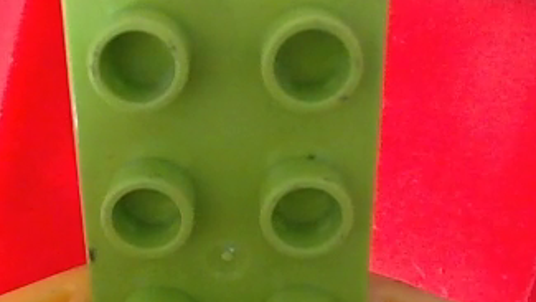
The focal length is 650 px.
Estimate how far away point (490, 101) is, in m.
0.154
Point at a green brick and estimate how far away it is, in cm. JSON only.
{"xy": [226, 65], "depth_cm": 6.7}
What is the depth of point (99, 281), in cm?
7.4
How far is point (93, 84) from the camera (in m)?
0.064
